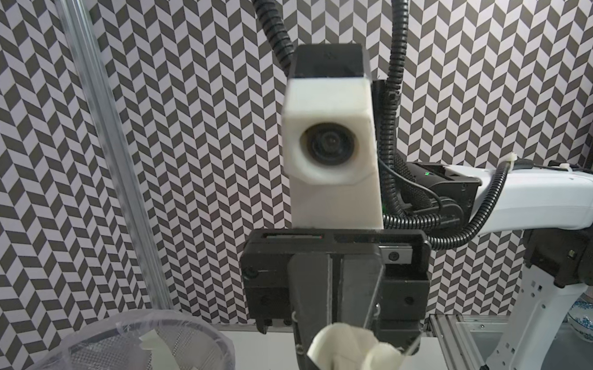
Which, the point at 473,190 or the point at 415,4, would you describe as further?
the point at 415,4

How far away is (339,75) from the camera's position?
0.112 metres

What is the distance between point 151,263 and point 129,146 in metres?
0.257

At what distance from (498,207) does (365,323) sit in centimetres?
22.3

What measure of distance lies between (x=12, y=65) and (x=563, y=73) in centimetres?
91.3

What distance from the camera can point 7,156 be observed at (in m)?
0.494

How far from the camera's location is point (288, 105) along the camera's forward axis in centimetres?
10.6

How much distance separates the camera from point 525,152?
589 mm

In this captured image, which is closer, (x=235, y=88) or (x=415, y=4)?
(x=415, y=4)

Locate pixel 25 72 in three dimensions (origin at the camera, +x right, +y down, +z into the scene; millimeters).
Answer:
(-399, -150, 531)

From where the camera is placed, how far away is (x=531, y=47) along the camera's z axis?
0.532 metres

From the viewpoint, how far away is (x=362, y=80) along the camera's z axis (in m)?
0.110

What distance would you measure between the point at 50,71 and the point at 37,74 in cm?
2.6

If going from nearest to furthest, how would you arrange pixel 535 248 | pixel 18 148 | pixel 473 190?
pixel 473 190 < pixel 535 248 < pixel 18 148

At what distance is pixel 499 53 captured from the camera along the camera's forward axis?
0.543 metres

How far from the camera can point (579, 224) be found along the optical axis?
0.286 m

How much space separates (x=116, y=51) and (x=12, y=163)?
0.256 metres

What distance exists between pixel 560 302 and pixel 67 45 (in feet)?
2.791

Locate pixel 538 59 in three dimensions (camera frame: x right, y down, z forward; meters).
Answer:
(0.454, -0.221, 0.536)

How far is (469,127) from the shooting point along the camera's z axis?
58.7 cm

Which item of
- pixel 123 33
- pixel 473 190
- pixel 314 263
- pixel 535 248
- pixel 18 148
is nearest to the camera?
pixel 314 263

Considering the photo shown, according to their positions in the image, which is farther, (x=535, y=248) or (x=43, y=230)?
(x=43, y=230)

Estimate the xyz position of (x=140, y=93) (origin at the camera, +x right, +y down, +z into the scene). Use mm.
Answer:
(-297, -160, 654)
